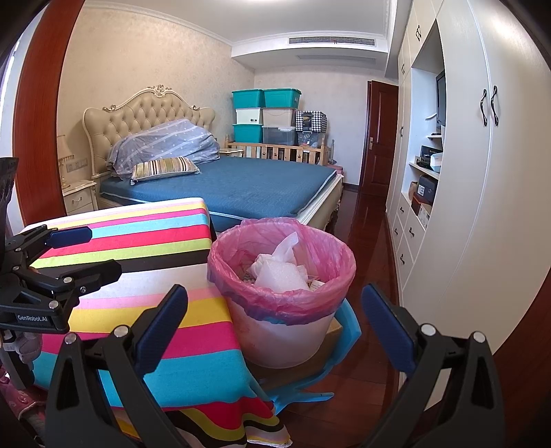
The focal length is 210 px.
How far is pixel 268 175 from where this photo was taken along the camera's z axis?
158.4 centimetres

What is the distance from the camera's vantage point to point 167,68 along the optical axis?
192.6 centimetres

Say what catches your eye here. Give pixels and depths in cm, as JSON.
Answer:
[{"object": "dark wood floor", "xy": [365, 221], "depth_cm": 247.5}, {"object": "striped pillow", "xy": [164, 168], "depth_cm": 140.1}, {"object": "pink plastic bag", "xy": [307, 241], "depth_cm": 41.9}, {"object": "bed", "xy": [241, 183], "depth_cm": 133.1}, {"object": "waste bin", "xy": [286, 334], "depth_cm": 28.0}, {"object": "bright blue sheet", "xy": [348, 331], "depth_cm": 44.6}]

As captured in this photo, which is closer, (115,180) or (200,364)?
(200,364)

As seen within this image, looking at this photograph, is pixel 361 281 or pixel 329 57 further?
pixel 329 57

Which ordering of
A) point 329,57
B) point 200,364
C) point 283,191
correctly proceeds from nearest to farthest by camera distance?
point 200,364, point 283,191, point 329,57

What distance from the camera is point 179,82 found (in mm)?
2193

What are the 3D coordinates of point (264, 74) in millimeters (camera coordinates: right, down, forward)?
(-219, -3159, 3627)

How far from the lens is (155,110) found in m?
1.94

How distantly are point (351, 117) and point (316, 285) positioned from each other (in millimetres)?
3892

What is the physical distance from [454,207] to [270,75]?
431.5 cm

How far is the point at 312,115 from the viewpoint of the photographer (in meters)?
2.87

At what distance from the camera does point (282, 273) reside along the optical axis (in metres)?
0.31

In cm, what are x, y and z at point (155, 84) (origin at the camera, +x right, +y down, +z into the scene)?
(-146.3, -174.3, 187.1)

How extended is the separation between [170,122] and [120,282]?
2220mm

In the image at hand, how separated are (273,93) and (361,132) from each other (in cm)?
172.2

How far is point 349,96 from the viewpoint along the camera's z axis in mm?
3212

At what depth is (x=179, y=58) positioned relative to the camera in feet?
6.61
